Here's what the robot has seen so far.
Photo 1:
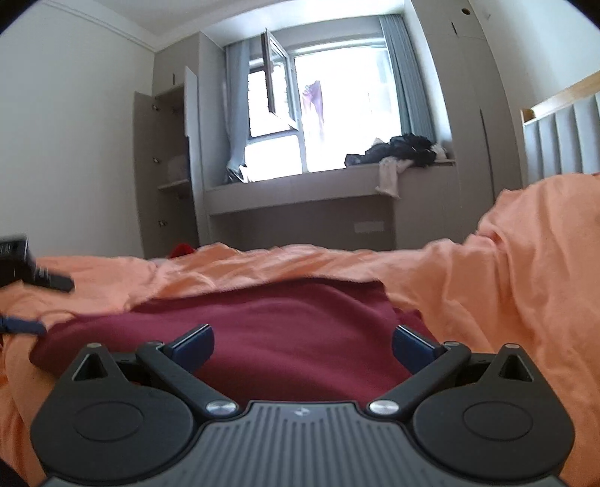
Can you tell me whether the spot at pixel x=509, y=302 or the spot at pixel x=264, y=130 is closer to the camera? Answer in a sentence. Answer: It looks like the spot at pixel x=509, y=302 is nearer.
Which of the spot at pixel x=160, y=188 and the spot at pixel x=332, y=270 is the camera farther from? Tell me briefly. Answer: The spot at pixel x=160, y=188, I'd say.
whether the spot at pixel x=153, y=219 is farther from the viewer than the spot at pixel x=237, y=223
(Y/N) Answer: N.
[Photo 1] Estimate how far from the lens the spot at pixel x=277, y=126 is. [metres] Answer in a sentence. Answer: Its depth is about 2.52 meters.
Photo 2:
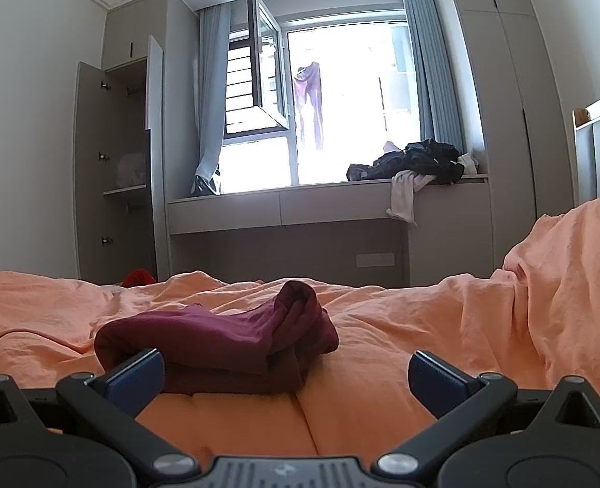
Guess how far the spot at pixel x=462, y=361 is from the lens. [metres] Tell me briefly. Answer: Looks like 0.41 meters.
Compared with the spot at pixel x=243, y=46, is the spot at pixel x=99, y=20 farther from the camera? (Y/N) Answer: N.
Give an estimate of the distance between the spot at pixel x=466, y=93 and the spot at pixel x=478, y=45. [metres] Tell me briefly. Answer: Around 0.33 meters.
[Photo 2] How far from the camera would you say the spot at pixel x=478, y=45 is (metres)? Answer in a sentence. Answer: It's 1.85 meters away.
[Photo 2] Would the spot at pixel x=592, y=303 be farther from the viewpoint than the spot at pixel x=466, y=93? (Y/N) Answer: N.
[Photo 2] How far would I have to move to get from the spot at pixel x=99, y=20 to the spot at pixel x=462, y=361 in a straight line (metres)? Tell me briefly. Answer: Roughly 3.06 meters in a straight line.
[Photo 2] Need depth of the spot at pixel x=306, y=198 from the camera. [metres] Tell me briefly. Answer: About 2.08 meters from the camera.
